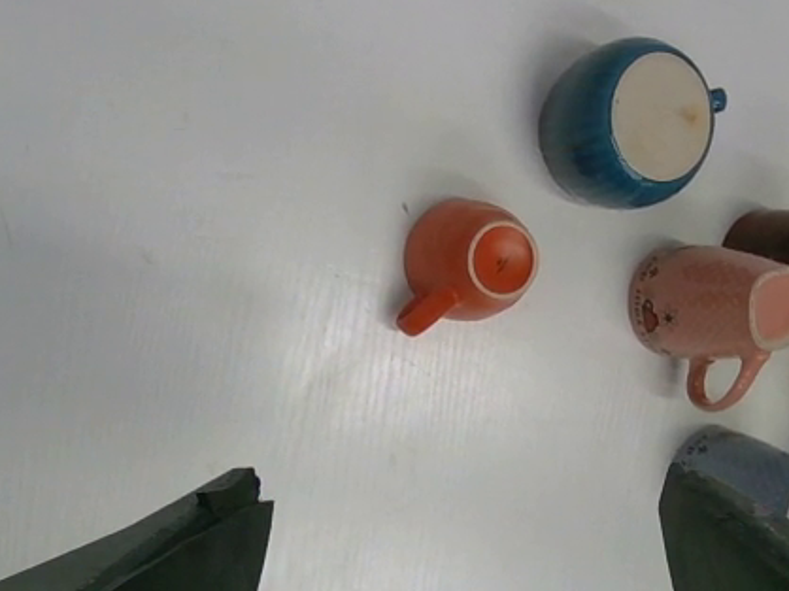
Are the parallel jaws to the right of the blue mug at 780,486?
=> No.
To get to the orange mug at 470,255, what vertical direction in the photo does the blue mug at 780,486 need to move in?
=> Up.
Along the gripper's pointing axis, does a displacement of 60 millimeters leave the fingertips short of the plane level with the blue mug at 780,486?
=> Yes.
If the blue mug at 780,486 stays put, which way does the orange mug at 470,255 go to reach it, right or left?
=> Right.
